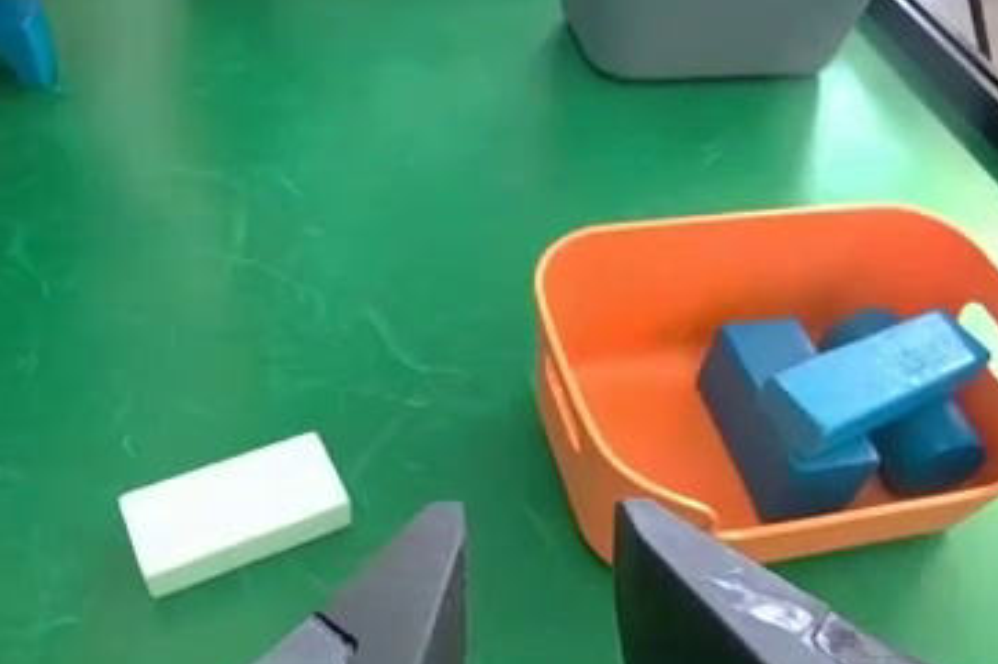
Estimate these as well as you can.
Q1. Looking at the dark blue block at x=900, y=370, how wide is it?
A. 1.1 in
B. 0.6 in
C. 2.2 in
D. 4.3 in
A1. A

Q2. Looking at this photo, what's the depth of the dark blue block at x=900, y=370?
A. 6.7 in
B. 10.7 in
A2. B

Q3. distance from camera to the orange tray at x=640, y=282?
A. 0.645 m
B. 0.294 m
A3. B

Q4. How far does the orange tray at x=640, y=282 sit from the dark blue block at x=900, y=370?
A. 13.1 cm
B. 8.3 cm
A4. B

